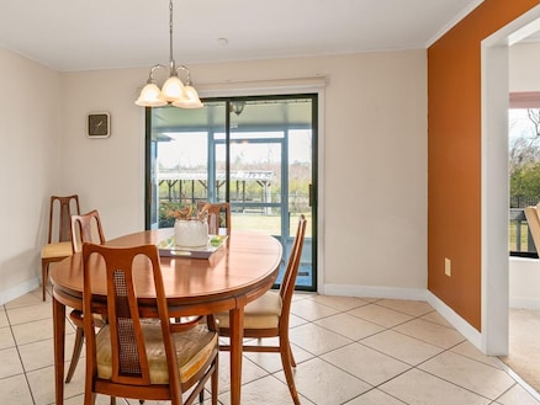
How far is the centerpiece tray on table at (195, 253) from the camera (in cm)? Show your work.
Edges: (157, 246), (225, 243)
Real size ≈ 37.7 cm
Size in pixels = √((225 − 157)² + (246 − 243)²) = 68 px
Focal length ≈ 370 px
Depth = focal length × real size / size in pixels = 370 × 37.7 / 68 = 205.1 cm
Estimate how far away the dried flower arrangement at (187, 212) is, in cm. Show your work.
Edges: (166, 212), (208, 209)
Real size ≈ 24.6 cm
Size in pixels = √((208 − 166)² + (212 − 209)²) = 42 px
Depth = focal length × real size / size in pixels = 370 × 24.6 / 42 = 216.7 cm
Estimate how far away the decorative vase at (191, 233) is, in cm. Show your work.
Edges: (173, 233), (208, 233)
Real size ≈ 19.8 cm
Size in pixels = 208 − 173 = 35 px
Depth = focal length × real size / size in pixels = 370 × 19.8 / 35 = 209.3 cm
